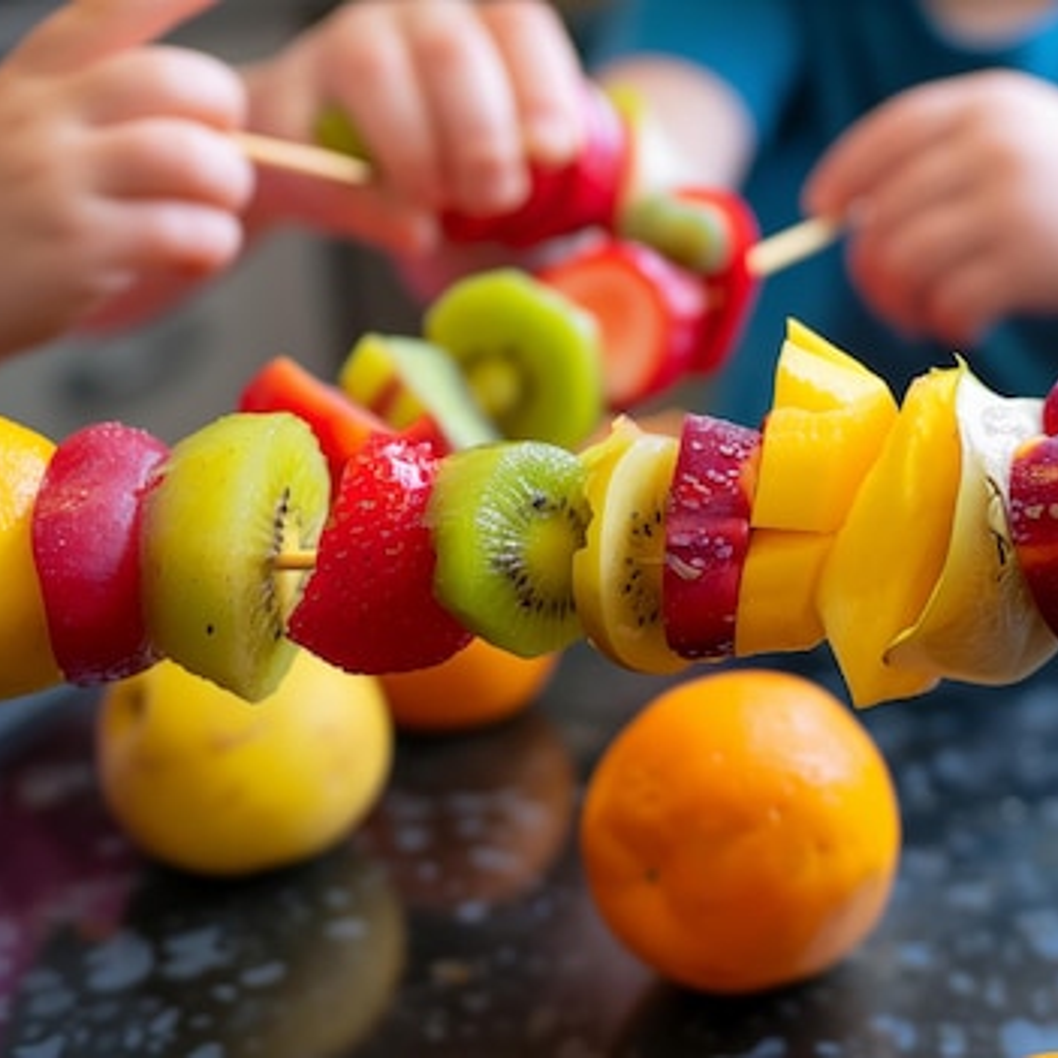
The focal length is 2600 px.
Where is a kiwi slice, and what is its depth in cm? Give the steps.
Pixel: (233, 547)
Endpoints: (209, 679), (254, 414)
Size in the image = sqrt((254 - 209)**2 + (679 - 414)**2) = 269 px
True size ~ 4.4 cm
Depth = focal length * true size / size in the image = 2600 * 4.4 / 269 = 42.5 cm
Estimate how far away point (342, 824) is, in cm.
54.4
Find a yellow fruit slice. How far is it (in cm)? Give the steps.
Pixel: (893, 544)
Endpoints: (854, 703), (938, 369)
Size in the image = sqrt((938 - 854)**2 + (703 - 369)**2) = 344 px
True size ~ 5.4 cm
Depth = focal length * true size / size in the image = 2600 * 5.4 / 344 = 40.8 cm
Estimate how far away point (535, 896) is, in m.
0.53
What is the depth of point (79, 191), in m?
0.55
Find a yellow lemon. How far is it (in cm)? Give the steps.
Pixel: (242, 764)
Endpoints: (100, 776), (390, 755)
Size in the image = sqrt((390 - 100)**2 + (776 - 755)**2) = 291 px
True size ~ 6.0 cm
Depth = focal length * true size / size in the image = 2600 * 6.0 / 291 = 53.6 cm
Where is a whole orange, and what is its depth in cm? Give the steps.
Pixel: (743, 833)
Endpoints: (661, 975), (821, 688)
Size in the image = sqrt((821 - 661)**2 + (975 - 688)**2) = 329 px
True size ~ 6.1 cm
Depth = focal length * true size / size in the image = 2600 * 6.1 / 329 = 48.2 cm
